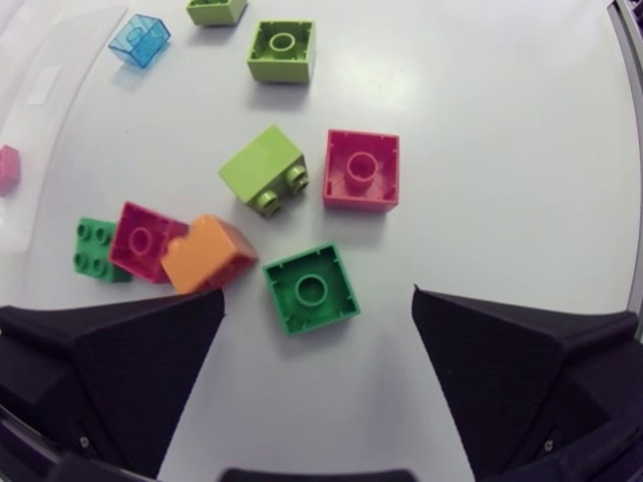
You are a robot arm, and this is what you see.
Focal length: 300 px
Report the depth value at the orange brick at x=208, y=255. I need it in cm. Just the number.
11.5
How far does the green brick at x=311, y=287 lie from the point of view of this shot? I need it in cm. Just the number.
13.1
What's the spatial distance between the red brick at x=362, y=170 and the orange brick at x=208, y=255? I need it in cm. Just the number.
7.6
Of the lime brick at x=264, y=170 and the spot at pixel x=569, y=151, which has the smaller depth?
lime brick at x=264, y=170
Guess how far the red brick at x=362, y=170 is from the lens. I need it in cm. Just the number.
13.4
